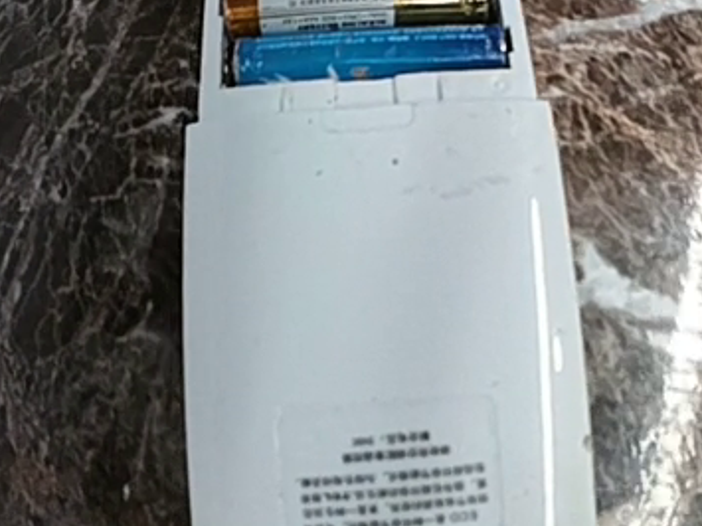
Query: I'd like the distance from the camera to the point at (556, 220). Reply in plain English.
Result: The camera sees the point at (556, 220) at a depth of 8.9 cm.
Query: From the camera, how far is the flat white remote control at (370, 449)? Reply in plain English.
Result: Measured from the camera, the flat white remote control at (370, 449) is 8.4 cm away.
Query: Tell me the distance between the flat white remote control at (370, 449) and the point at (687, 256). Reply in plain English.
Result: Straight-line distance, the flat white remote control at (370, 449) to the point at (687, 256): 6.3 cm.
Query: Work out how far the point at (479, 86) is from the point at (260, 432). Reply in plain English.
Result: The point at (479, 86) and the point at (260, 432) sit about 5.7 cm from each other.
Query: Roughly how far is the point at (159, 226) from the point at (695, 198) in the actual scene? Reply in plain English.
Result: The point at (159, 226) and the point at (695, 198) sit about 9.2 cm from each other.
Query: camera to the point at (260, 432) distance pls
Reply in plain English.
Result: From where the picture was taken, the point at (260, 432) is about 8.6 cm away.
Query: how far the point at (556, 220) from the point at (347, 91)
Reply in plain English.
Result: Measured point to point, the point at (556, 220) and the point at (347, 91) are 3.5 cm apart.
